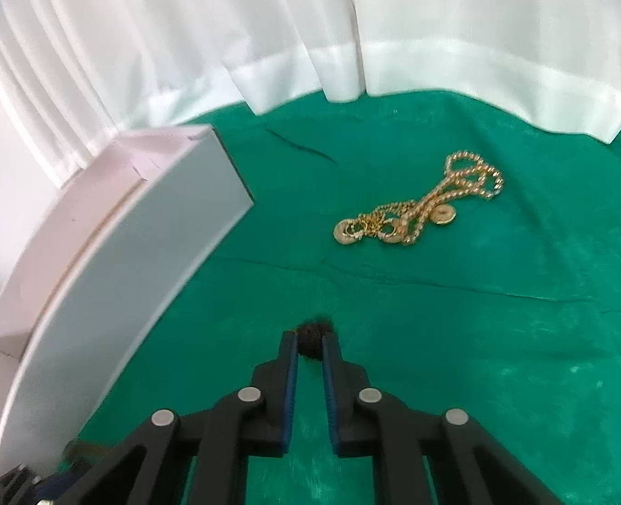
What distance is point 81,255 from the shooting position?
0.357 metres

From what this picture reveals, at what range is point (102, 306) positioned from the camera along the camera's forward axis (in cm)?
18.4

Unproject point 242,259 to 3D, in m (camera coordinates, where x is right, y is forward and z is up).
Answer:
(-0.062, 0.253, -0.006)

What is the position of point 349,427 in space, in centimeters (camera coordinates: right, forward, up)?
(1.1, 6.6, -4.8)

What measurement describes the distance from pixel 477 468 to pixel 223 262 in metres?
0.250

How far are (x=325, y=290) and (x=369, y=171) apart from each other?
13.7 cm

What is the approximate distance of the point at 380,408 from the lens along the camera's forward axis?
0.224 feet

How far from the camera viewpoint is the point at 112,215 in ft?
1.279

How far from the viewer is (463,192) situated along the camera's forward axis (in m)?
0.223

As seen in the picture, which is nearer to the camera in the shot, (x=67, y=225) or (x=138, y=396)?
(x=138, y=396)

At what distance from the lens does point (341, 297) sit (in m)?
0.203

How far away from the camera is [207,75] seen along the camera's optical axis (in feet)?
1.489

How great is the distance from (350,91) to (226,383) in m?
0.396

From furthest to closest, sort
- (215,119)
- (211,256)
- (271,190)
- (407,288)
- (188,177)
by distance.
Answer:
(215,119)
(271,190)
(211,256)
(188,177)
(407,288)

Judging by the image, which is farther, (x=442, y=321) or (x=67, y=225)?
(x=67, y=225)

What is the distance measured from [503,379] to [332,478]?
0.122 meters

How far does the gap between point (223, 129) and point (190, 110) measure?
166 mm

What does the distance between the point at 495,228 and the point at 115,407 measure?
375 millimetres

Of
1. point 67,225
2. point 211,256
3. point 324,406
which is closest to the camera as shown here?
point 324,406

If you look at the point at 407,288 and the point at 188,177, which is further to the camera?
the point at 188,177

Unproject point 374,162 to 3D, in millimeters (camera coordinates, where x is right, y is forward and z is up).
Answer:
(67, 281, 95)

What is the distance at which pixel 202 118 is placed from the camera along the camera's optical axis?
1.651 ft

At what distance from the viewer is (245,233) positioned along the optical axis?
27.2cm
